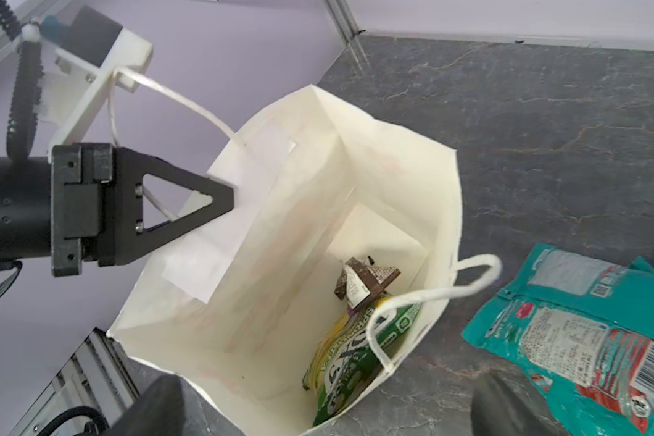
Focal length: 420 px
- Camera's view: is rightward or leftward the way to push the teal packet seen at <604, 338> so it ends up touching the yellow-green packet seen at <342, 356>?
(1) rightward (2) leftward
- (2)
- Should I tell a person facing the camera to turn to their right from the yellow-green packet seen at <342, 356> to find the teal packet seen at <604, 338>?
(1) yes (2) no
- (2)
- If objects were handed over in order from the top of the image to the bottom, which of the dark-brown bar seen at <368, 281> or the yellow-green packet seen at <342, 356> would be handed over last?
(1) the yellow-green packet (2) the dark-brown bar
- (1)
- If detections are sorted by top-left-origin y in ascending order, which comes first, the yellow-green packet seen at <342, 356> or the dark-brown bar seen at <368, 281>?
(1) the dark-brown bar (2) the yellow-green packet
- (1)
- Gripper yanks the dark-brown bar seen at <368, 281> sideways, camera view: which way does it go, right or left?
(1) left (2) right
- (1)
